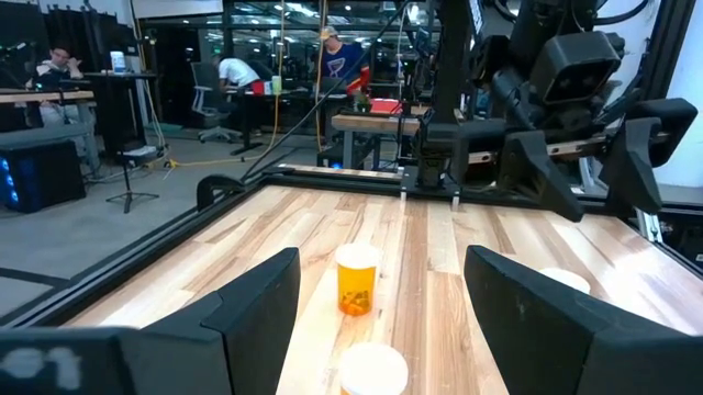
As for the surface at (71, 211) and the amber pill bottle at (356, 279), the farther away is the surface at (71, 211).
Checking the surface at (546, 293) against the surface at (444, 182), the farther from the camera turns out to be the surface at (444, 182).
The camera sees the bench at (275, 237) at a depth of 0.557 m.
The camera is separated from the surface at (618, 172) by 0.290 m.
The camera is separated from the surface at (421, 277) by 0.466 m.
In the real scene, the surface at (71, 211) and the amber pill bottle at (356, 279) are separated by 3.201 m, point to point.
